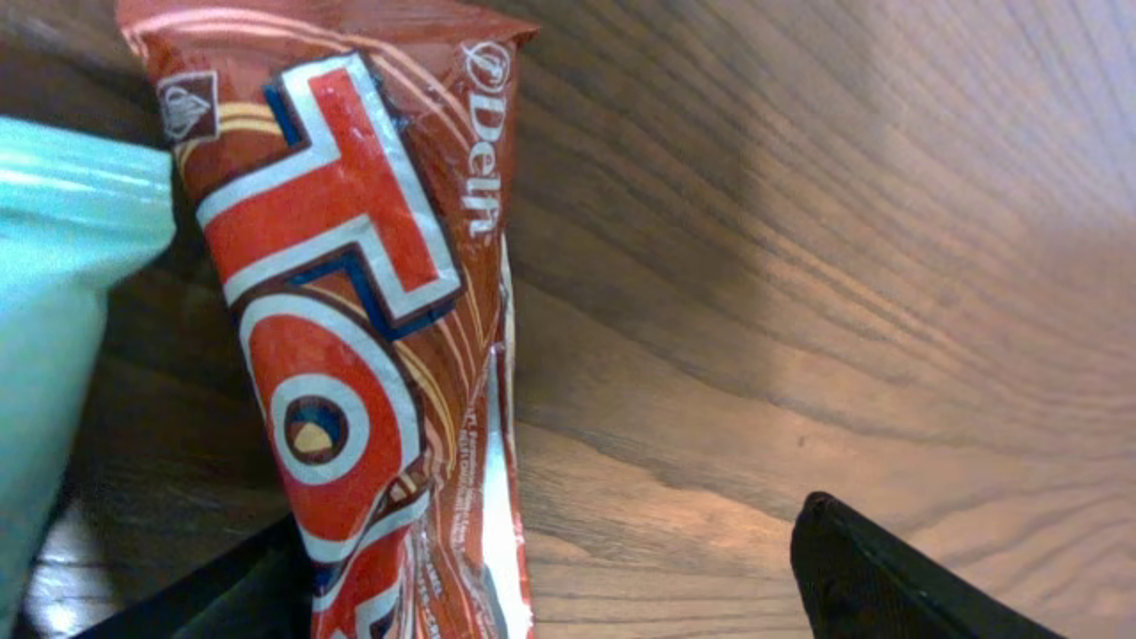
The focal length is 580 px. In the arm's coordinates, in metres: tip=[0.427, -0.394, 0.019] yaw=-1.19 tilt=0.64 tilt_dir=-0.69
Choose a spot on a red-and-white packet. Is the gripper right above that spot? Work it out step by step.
Red-and-white packet: pixel (338, 100)
Going straight down, the gripper lands at: (505, 475)
Gap right in the picture ≈ -0.032 m
Gap up in the picture ≈ 0.062 m
Picture right, in the arm's axes = (cos(yaw), sin(yaw)) = (cos(-1.19), sin(-1.19)) = (0.372, -0.928)
Picture up, in the arm's axes = (-sin(yaw), cos(yaw)) = (0.928, 0.372)
Move = gap right × picture right + gap up × picture up = -0.032 × (0.372, -0.928) + 0.062 × (0.928, 0.372) = (0.046, 0.053) m
Target = tip + move = (0.427, -0.394) + (0.046, 0.053) = (0.473, -0.341) m
Distance to move = √(0.046² + 0.053²) = 0.070 m
Lined up (within 0.02 m)? 0.070 ≥ 0.02, so no
